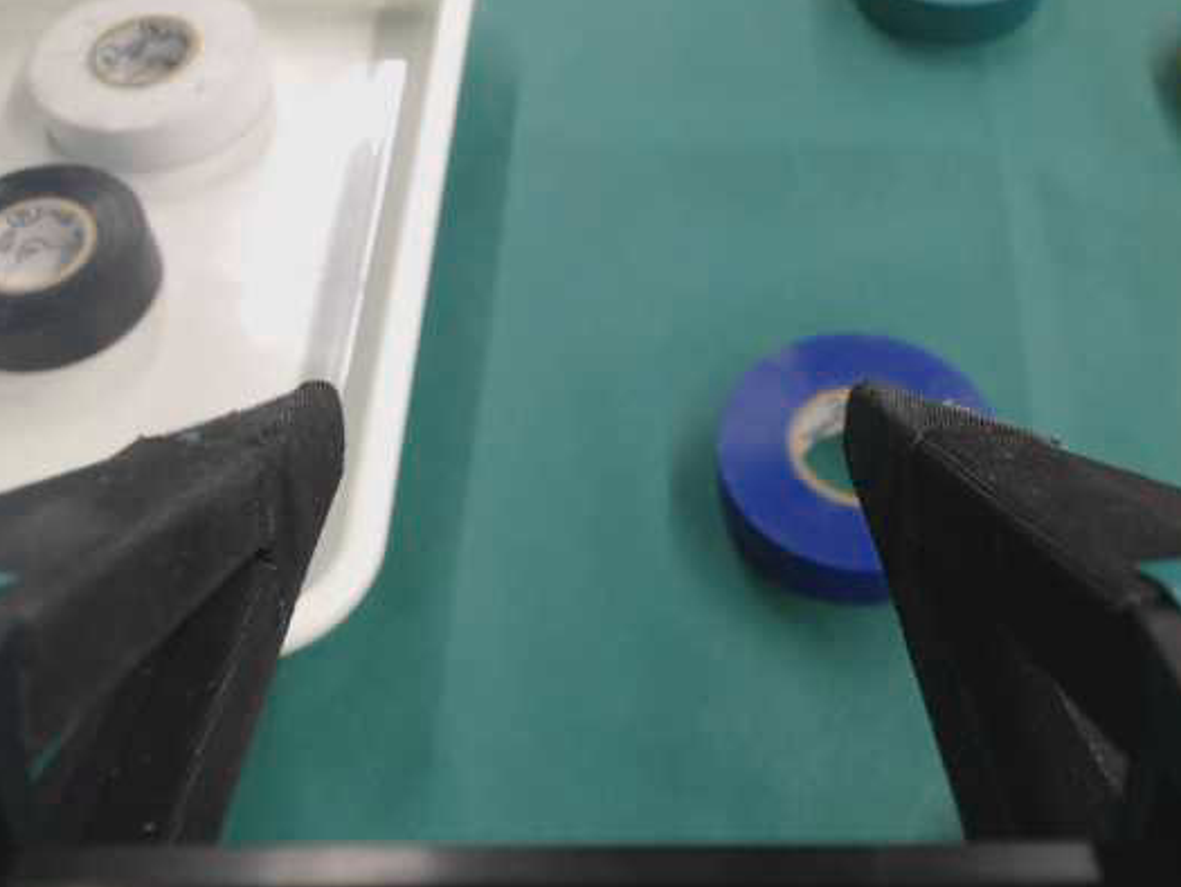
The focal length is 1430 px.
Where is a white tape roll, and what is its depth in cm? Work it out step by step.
Location: (147, 77)
Edge pixels: (43, 113), (263, 40)
Span in the image = sqrt((263 - 43)^2 + (113 - 40)^2) = 232 px
Real span ≈ 7.6 cm
Depth = focal length * real span / span in the image = 1430 * 7.6 / 232 = 46.8 cm
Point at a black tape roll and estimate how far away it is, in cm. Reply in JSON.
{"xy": [39, 271], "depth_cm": 42.8}
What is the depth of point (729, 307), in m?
0.436
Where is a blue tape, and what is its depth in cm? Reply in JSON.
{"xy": [804, 534], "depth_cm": 36.6}
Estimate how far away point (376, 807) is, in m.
0.349
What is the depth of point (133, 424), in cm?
41.7
